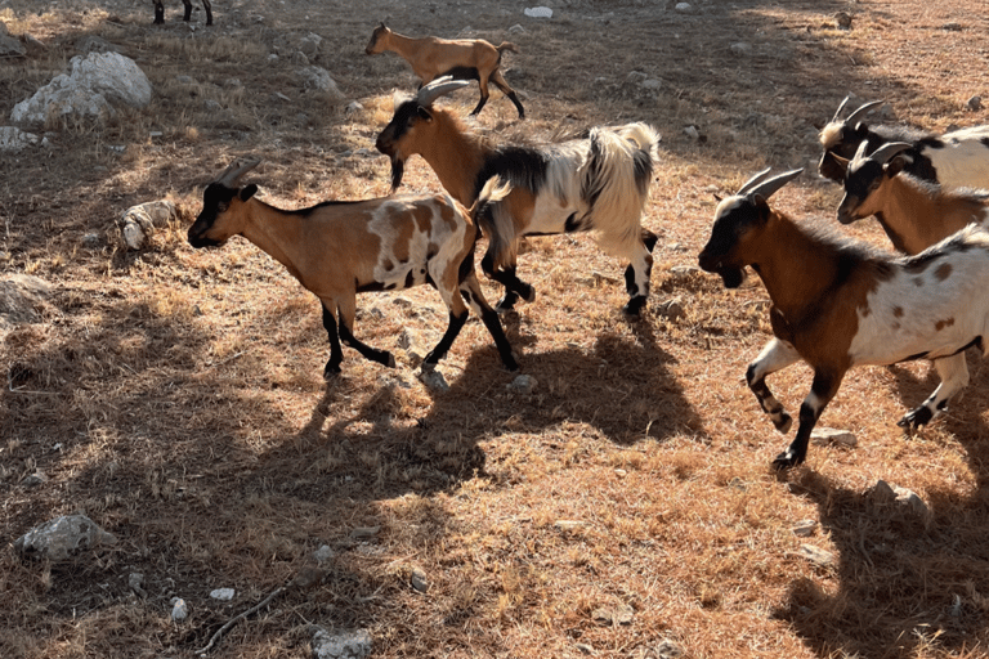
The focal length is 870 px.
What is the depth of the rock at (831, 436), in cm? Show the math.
Endpoints: (810, 435), (857, 439)
Real size ≈ 29.9 cm
Size in the image = √((857 - 810)² + (439 - 435)²) = 47 px
Distance from the camera = focal length · real size / size in the image = 870 · 29.9 / 47 = 553.5 cm
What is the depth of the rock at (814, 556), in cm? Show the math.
Endpoints: (800, 548), (833, 563)
Real size ≈ 18.9 cm
Size in the image = √((833 - 800)² + (563 - 548)²) = 36 px
Distance from the camera = focal length · real size / size in the image = 870 · 18.9 / 36 = 456.8 cm
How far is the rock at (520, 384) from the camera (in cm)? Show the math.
Endpoints: (506, 384), (538, 384)
Real size ≈ 22.1 cm
Size in the image = 538 - 506 = 32 px
Distance from the camera = focal length · real size / size in the image = 870 · 22.1 / 32 = 600.8 cm
